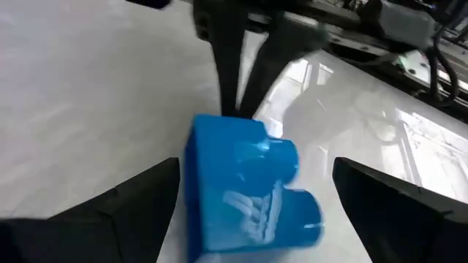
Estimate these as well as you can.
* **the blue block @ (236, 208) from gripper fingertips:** 18 mm.
